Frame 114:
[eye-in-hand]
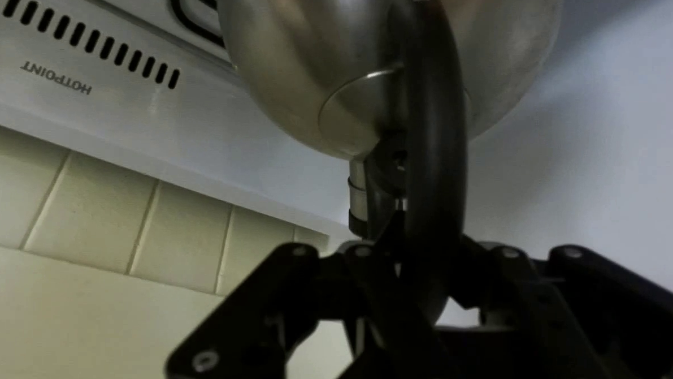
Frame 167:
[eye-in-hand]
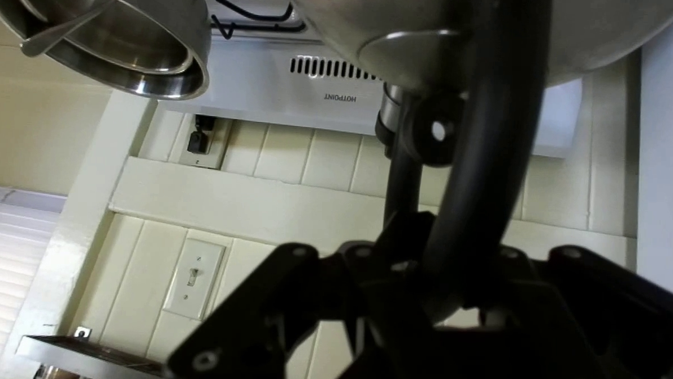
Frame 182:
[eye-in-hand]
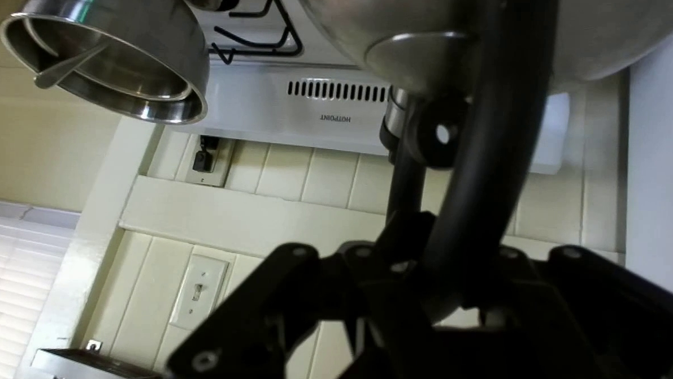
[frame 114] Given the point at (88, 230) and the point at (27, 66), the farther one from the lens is the point at (88, 230).
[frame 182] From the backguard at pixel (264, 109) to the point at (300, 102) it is 2.3 in.
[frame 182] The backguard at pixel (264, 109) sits 24.7 in from the camera.
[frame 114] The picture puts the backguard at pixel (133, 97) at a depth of 13.3 in.
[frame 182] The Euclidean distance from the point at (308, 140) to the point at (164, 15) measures 9.9 in.
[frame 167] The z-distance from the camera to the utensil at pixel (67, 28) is 18.3 in.
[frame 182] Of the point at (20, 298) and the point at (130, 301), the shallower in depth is the point at (130, 301).
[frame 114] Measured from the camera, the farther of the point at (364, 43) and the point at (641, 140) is the point at (641, 140).
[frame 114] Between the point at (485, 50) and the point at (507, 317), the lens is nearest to the point at (507, 317).
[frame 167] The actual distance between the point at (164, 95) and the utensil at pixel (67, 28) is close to 4.7 in.
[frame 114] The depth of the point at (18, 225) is 13.4 in.
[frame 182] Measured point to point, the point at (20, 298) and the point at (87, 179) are 10.7 in apart.
